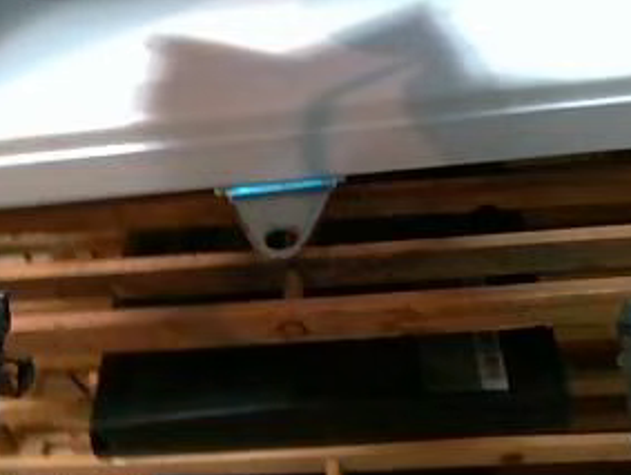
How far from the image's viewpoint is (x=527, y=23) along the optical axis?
0.358 m

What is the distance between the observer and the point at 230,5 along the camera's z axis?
0.413 metres

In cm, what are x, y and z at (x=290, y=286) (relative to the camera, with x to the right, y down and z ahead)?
(-0.9, 1.8, 33.3)

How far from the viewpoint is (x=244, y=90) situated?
35.5cm

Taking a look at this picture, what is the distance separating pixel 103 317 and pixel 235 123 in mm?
88

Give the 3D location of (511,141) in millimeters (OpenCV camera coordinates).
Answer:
(73, -36, 342)

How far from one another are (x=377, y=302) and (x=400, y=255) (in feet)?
0.072

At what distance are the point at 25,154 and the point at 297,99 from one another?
111 millimetres

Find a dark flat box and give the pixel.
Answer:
[317, 377]

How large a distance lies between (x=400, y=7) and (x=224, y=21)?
79 mm

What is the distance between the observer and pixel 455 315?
0.319 metres

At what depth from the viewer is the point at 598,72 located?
1.070ft

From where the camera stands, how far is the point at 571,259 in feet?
1.082

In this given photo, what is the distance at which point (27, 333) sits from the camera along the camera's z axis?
0.326 meters

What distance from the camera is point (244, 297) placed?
1.111 ft
